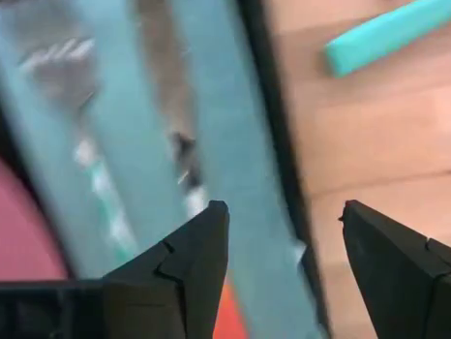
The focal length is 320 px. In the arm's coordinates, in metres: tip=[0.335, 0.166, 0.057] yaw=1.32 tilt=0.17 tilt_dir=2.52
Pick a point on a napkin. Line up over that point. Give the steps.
Napkin: pixel (131, 136)
Where the gripper would land: (276, 174)
Offset right in the picture ≈ -0.077 m
Offset up in the picture ≈ 0.023 m
Picture right, in the arm's axes = (cos(yaw), sin(yaw)) = (cos(1.32), sin(1.32)) = (0.248, 0.969)
Picture up, in the arm's axes = (-sin(yaw), cos(yaw)) = (-0.969, 0.248)
Move = offset right · picture right + offset up · picture up = -0.077 · (0.248, 0.969) + 0.023 · (-0.969, 0.248) = (-0.041, -0.069) m
Target = tip + move = (0.335, 0.166) + (-0.041, -0.069) = (0.294, 0.097) m
Distance to move = √((-0.041)² + (-0.069)²) = 0.080 m
Lined up before the move (within 0.02 m)? 0.080 ≥ 0.02, so no
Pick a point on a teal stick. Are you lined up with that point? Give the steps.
Teal stick: pixel (401, 24)
Where the gripper would land: (276, 174)
Offset right in the picture ≈ 0.066 m
Offset up in the picture ≈ 0.081 m
Picture right, in the arm's axes = (cos(yaw), sin(yaw)) = (cos(1.32), sin(1.32)) = (0.248, 0.969)
Picture up, in the arm's axes = (-sin(yaw), cos(yaw)) = (-0.969, 0.248)
Move = offset right · picture right + offset up · picture up = 0.066 · (0.248, 0.969) + 0.081 · (-0.969, 0.248) = (-0.062, 0.084) m
Target = tip + move = (0.335, 0.166) + (-0.062, 0.084) = (0.273, 0.250) m
Distance to move = √((-0.062)² + 0.084²) = 0.104 m
Lined up (within 0.02 m)? 0.104 ≥ 0.02, so no
